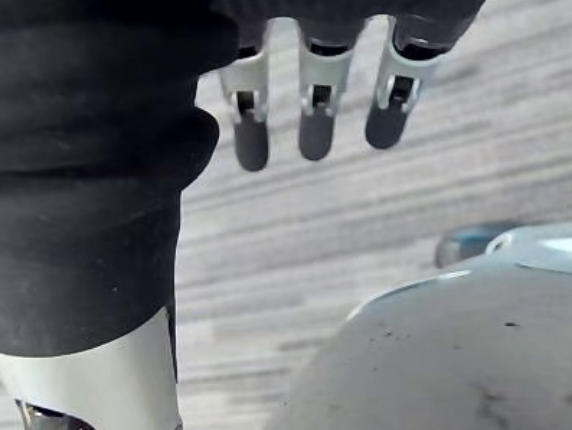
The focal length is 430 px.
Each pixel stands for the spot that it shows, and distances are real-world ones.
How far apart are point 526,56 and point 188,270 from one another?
1.725 ft

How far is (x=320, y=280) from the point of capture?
580 millimetres

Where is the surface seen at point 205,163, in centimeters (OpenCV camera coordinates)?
(-1.4, -0.9, 7.4)

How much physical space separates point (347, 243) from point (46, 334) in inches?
20.14

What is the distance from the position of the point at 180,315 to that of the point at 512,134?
507mm

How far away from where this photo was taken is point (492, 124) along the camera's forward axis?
52.6 centimetres

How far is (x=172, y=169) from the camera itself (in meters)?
0.067

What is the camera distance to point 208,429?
61.6cm

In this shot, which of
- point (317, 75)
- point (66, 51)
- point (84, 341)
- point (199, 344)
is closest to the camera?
point (66, 51)

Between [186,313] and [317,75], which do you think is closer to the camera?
[317,75]

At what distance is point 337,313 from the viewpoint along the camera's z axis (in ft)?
1.866

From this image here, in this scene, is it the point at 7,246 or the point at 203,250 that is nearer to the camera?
the point at 7,246

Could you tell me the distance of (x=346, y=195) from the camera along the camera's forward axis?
577mm

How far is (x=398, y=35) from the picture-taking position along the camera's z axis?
0.128 m

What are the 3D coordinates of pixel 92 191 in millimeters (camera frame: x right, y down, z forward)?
(-27, -3, 61)

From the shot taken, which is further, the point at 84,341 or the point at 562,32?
the point at 562,32

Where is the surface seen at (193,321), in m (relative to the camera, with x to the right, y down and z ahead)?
(-0.134, 0.154, 0.634)

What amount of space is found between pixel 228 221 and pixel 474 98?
36.3 cm

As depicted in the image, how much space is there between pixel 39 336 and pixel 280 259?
527mm

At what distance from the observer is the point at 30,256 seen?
0.066 m

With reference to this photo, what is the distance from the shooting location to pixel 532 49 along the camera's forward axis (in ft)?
1.703

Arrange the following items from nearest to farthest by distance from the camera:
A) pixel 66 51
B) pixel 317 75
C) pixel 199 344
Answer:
pixel 66 51 → pixel 317 75 → pixel 199 344
